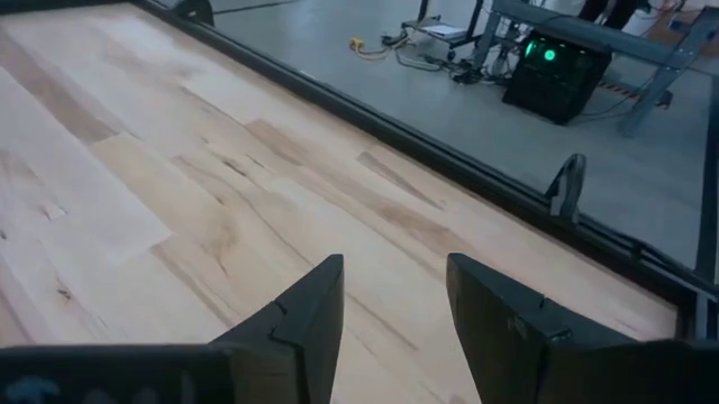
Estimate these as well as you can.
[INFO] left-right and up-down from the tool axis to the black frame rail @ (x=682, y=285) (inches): right 9.6 and down 4.1
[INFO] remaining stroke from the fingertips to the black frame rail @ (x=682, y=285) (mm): 148
